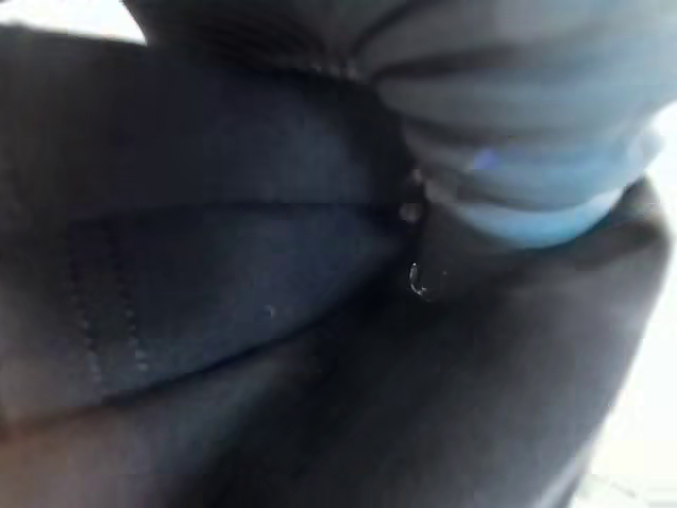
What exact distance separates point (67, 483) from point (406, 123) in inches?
4.98

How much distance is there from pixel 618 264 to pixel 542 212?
0.031 m

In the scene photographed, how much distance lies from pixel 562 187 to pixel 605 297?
0.038 metres

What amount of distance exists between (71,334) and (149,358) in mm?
19

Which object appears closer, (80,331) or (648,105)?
(648,105)

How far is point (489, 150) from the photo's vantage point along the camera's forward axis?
0.224 feet

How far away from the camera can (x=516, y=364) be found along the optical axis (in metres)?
0.087

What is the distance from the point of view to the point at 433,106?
6.3 centimetres

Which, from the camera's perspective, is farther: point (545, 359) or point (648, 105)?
point (545, 359)

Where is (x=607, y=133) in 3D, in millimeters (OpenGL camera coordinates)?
(48, 25, -61)

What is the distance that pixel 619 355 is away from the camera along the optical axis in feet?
0.258

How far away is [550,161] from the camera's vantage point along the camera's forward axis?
6.8 centimetres

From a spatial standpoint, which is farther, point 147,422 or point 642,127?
point 147,422

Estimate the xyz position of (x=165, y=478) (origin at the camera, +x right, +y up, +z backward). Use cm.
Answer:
(-4.9, -5.7, -8.9)

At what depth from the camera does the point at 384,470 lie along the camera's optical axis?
3.30 inches

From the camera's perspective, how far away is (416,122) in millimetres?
74

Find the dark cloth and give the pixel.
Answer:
[264,348]

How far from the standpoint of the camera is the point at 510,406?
8.4 centimetres
